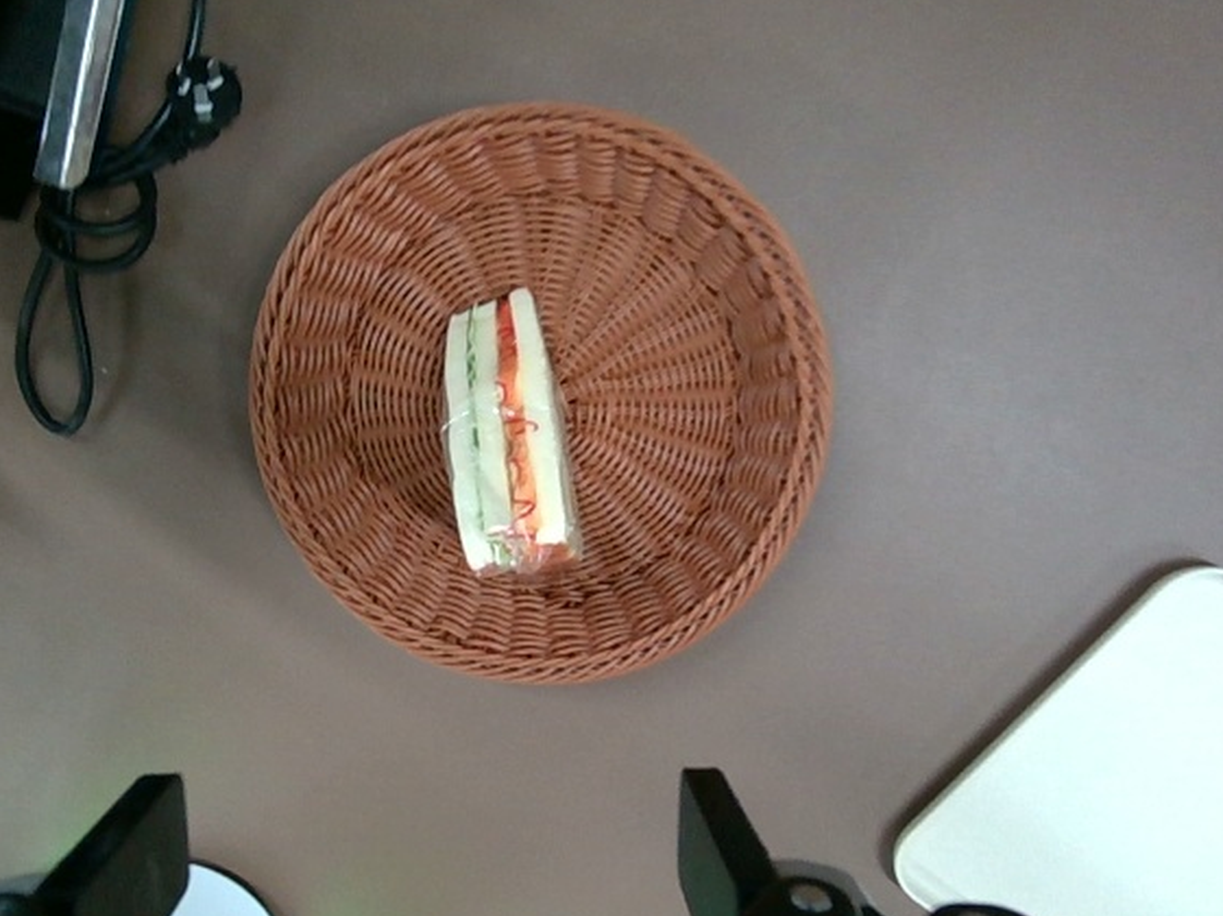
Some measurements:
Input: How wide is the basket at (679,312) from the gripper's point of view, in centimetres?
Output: 29 cm
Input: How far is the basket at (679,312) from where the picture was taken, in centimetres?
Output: 45 cm
